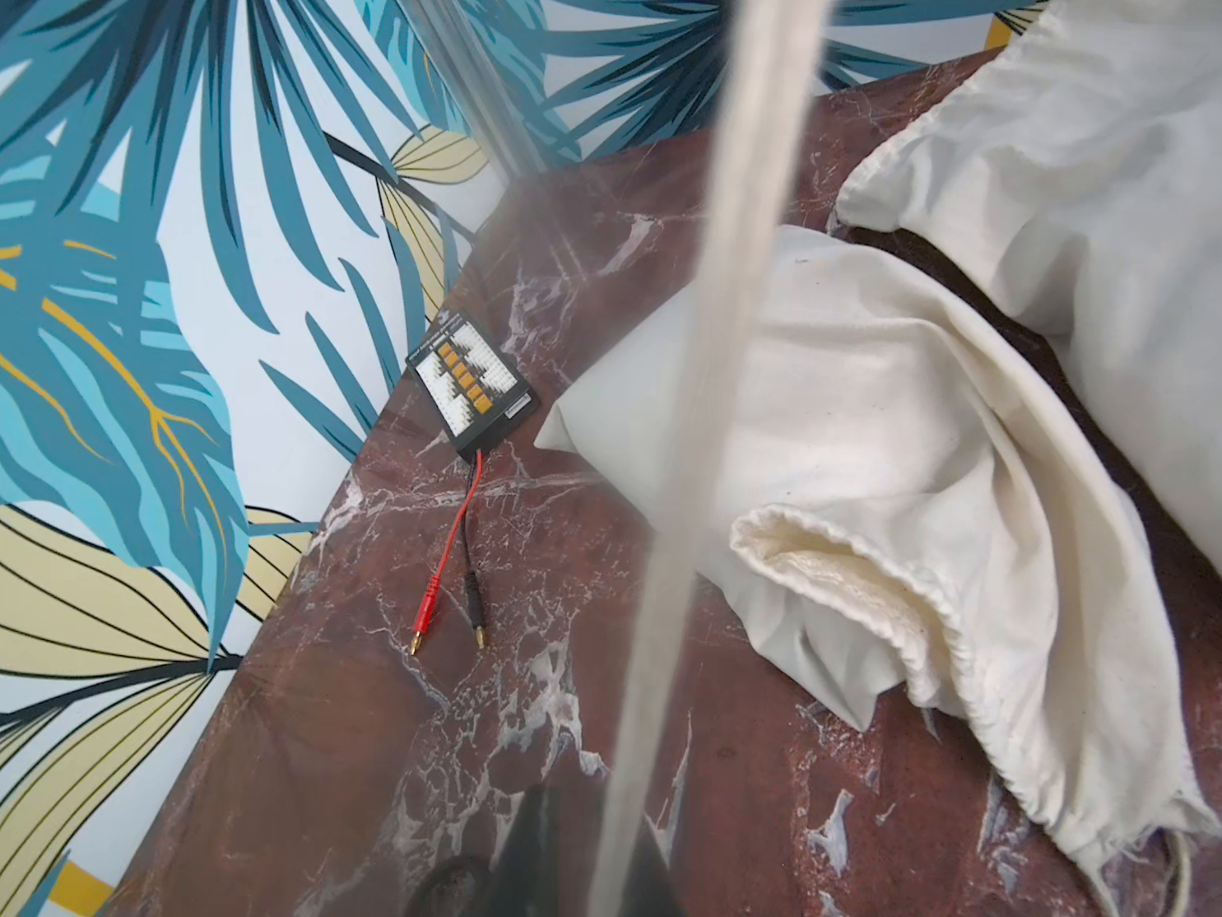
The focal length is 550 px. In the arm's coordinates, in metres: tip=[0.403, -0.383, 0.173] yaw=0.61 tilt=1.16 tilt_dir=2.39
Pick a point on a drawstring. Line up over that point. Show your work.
Drawstring: pixel (1182, 855)
Spot straight below the gripper: (762, 874)
Error right in the picture: about 0.125 m
Error up in the picture: about -0.001 m
Picture right, in the arm's axes = (cos(yaw), sin(yaw)) = (cos(0.61), sin(0.61)) = (0.820, 0.573)
Picture up, in the arm's axes = (-sin(yaw), cos(yaw)) = (-0.573, 0.820)
Move = error right * picture right + error up * picture up = 0.125 * (0.820, 0.573) + (-0.001) * (-0.573, 0.820) = (0.103, 0.071) m
Goal = tip + move = (0.403, -0.383) + (0.103, 0.071) = (0.506, -0.312) m
Length of the move = sqrt(0.103^2 + 0.071^2) = 0.125 m
Lined up before moving (within 0.02 m)? 0.125 >= 0.02, so no
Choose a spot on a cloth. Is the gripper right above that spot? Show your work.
Cloth: pixel (925, 543)
Spot straight below the gripper: (762, 874)
Error right in the picture: about 0.079 m
Error up in the picture: about 0.069 m
Picture right, in the arm's axes = (cos(yaw), sin(yaw)) = (cos(0.61), sin(0.61)) = (0.820, 0.573)
Picture up, in the arm's axes = (-sin(yaw), cos(yaw)) = (-0.573, 0.820)
Move = error right * picture right + error up * picture up = 0.079 * (0.820, 0.573) + 0.069 * (-0.573, 0.820) = (0.025, 0.102) m
Goal = tip + move = (0.403, -0.383) + (0.025, 0.102) = (0.428, -0.281) m
Length of the move = sqrt(0.025^2 + 0.102^2) = 0.105 m
Lined up (within 0.02 m)? 0.105 >= 0.02, so no
